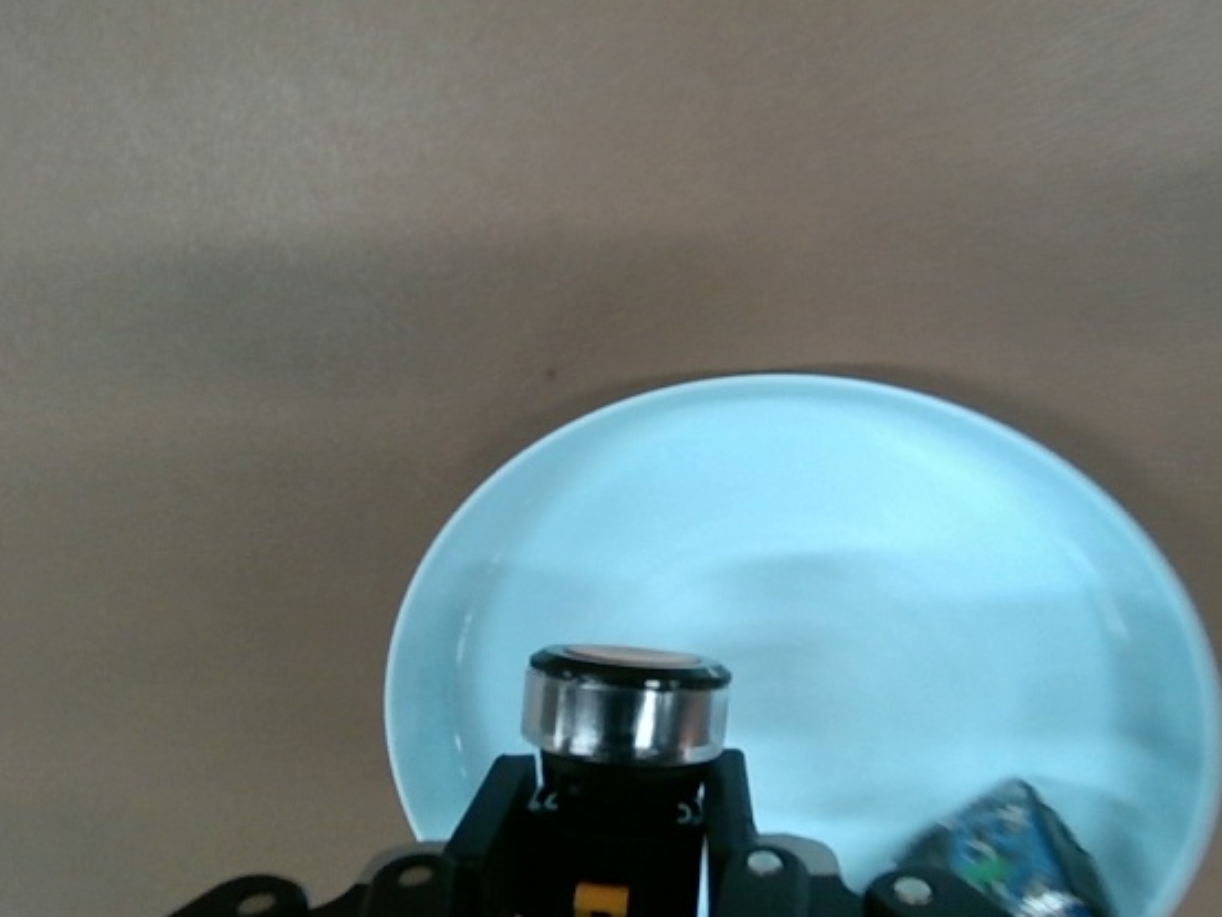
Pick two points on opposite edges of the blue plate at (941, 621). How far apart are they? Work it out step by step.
True span ~ 17.0 cm
Edge pixels: (417, 575), (1219, 694)
Apparent span = sqrt((1219 - 417)**2 + (694 - 575)**2) = 811 px
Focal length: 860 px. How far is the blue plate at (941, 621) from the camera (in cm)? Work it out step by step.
Depth = focal length * true span / apparent span = 860 * 17.0 / 811 = 18.0 cm
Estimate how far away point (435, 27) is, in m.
0.17
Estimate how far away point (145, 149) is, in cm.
18.5
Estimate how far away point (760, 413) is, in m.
0.18
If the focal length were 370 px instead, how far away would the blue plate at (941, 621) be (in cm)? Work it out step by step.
Depth = focal length * true span / apparent span = 370 * 17.0 / 811 = 7.8 cm
